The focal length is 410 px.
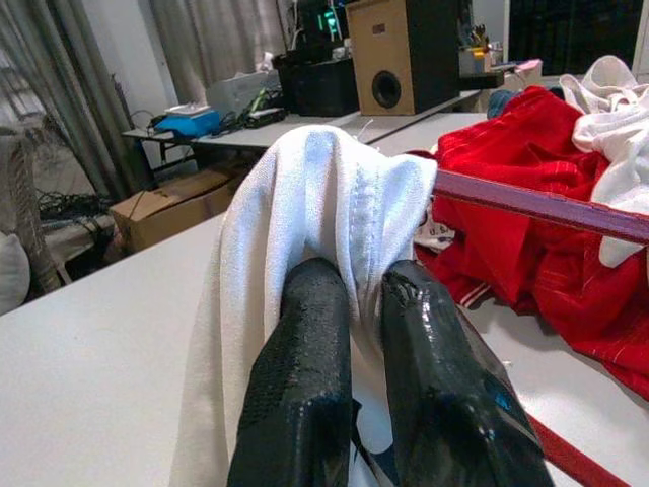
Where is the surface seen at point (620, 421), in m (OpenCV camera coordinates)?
(0.204, 0.124, 0.283)

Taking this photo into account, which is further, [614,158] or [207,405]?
[614,158]

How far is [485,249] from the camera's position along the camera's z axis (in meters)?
0.36

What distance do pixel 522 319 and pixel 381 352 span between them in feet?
1.12

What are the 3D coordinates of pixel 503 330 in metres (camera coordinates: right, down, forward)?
(0.163, 0.080, 0.379)

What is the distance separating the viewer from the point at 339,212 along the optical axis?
9.0 cm

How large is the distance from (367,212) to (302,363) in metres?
0.04

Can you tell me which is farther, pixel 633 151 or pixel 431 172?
pixel 633 151

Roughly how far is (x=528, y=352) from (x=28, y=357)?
0.54 m

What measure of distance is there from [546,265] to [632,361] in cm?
9.2

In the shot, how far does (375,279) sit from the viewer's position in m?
0.09

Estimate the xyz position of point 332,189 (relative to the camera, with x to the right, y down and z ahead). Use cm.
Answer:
(0.1, -1.3, 9.6)

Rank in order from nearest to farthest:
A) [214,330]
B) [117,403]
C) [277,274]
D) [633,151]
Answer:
1. [277,274]
2. [214,330]
3. [633,151]
4. [117,403]

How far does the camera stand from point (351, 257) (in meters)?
0.09

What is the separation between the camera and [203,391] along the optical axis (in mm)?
114

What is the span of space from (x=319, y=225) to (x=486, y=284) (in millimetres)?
367

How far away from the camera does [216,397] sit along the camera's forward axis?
112 millimetres

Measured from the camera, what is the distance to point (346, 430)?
0.203 feet

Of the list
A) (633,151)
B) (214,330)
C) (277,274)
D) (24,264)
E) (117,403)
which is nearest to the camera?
(277,274)

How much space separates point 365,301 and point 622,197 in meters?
0.32

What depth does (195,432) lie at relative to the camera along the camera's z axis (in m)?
0.11

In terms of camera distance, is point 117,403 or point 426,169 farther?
point 117,403

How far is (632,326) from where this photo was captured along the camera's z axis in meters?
0.32
